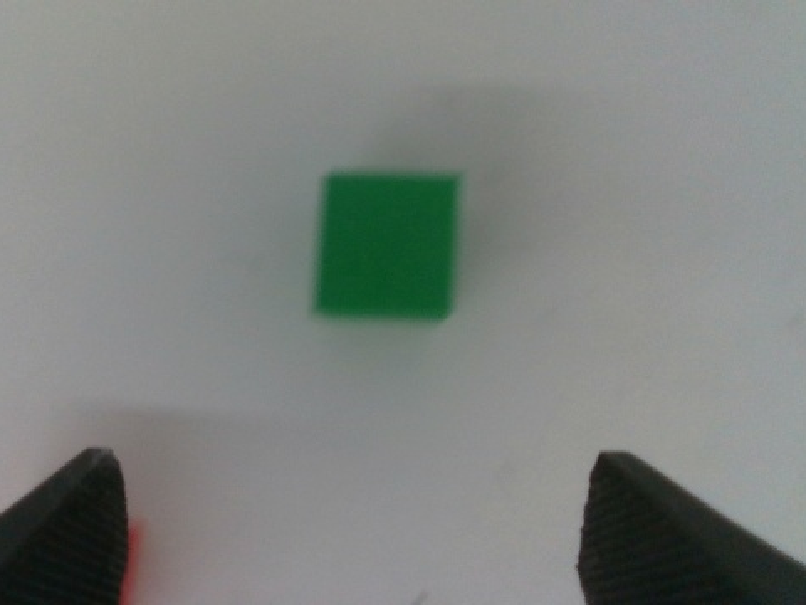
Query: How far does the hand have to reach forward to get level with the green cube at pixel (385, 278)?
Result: 155 mm in the pointing direction.
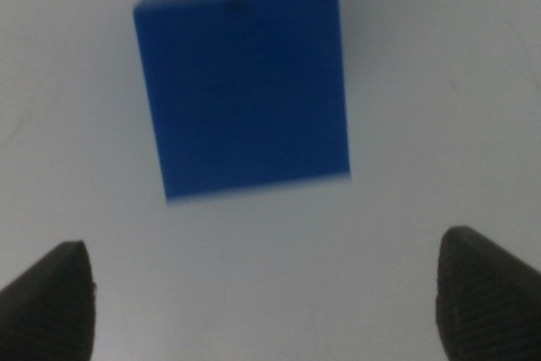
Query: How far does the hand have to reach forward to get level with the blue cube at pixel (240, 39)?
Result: 32 mm in the pointing direction.
